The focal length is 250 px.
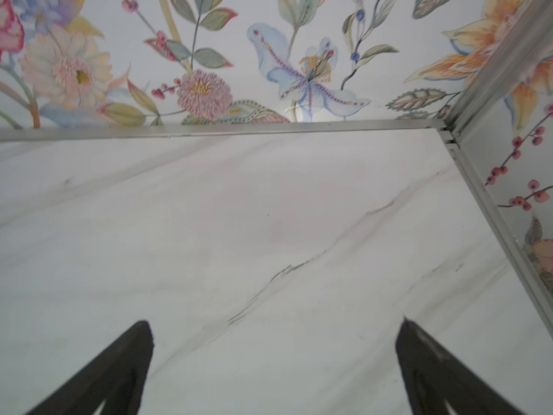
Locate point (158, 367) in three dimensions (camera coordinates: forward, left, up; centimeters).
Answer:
(26.4, 12.0, -15.1)

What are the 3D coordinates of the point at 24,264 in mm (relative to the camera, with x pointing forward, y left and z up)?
(302, 303, -64)

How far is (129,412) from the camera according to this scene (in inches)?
3.33

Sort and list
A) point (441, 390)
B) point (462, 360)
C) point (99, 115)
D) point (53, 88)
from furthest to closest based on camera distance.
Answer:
point (99, 115) → point (53, 88) → point (462, 360) → point (441, 390)

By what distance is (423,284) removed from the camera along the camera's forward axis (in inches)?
12.39

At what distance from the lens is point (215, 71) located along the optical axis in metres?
0.385

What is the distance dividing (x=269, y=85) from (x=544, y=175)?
42.1cm

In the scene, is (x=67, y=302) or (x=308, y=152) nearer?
(x=67, y=302)

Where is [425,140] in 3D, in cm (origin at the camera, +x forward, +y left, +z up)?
(42.6, -25.5, 10.9)

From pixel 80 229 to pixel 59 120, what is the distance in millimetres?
226

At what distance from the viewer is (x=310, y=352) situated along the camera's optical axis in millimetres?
277

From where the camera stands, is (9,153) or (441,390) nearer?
(441,390)

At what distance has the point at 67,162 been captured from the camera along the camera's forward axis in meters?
0.374

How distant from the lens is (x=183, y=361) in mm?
267

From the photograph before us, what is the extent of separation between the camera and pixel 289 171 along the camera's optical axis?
15.15 inches

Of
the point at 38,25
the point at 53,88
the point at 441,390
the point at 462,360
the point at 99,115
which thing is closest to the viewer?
the point at 441,390

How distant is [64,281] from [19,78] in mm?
301

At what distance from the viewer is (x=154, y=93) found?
40.1cm

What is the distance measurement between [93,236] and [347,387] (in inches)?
13.39

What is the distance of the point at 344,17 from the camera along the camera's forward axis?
33.6 centimetres

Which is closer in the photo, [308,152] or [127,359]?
[127,359]

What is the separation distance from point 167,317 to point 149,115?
0.320 m

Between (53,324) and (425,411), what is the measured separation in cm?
35.1
